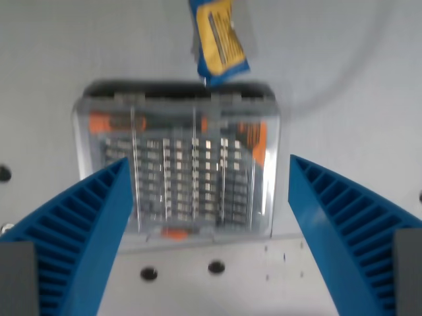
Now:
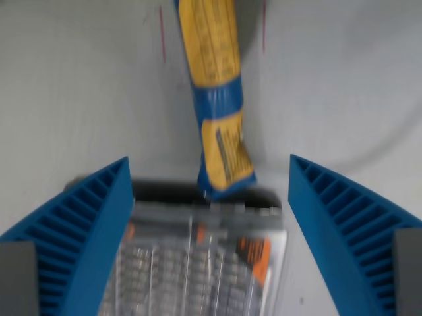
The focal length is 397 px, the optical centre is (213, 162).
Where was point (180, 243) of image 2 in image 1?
[187, 135]
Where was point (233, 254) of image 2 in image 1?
[234, 142]
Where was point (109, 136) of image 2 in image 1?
[117, 40]
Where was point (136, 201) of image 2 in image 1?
[146, 98]
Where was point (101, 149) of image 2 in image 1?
[111, 53]
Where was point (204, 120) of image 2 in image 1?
[198, 7]
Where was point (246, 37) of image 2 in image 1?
out of view
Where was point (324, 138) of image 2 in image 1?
[307, 27]
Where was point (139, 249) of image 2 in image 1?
[152, 142]
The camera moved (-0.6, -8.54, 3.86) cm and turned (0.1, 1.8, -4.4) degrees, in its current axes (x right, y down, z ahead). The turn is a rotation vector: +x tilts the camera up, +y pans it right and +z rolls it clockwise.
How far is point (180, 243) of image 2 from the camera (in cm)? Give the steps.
In image 1: (187, 135)
Lens distortion: small
Without the rotation = (187, 135) rotated by (-0.1, -1.8, 4.4) degrees = (177, 133)
Shift in y = 133 - 243 = -110 px
Pixels from centre = 133 - 162 = -29 px
Depth = (focal length * move down - pixels from centre * move ahead) / shift = (397 * (-8.54) - (-29) * 3.86) / (-110) = (-3390.38 - (-111.94)) / (-110) = -3278.44 / (-110) = 29.8 cm
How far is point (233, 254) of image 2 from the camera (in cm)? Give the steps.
In image 1: (234, 142)
Lens distortion: small
Without the rotation = (234, 142) rotated by (-0.1, -1.8, 4.4) degrees = (223, 144)
Shift in y = 144 - 254 = -110 px
Pixels from centre = 144 - 162 = -18 px
Depth = (focal length * move down - pixels from centre * move ahead) / shift = (397 * (-8.54) - (-18) * 3.86) / (-110) = (-3390.38 - (-69.48)) / (-110) = -3320.9 / (-110) = 30.2 cm
